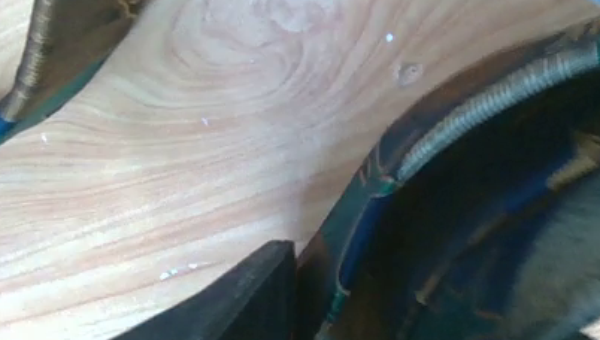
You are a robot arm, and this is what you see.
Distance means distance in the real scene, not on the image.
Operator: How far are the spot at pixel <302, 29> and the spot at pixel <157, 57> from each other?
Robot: 3 cm.
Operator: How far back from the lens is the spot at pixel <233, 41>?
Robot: 14 cm.
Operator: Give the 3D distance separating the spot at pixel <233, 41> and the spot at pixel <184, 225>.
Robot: 5 cm.
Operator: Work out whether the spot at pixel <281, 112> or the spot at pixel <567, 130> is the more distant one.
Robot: The spot at pixel <281, 112>.
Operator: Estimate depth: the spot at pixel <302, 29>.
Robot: 13 cm.
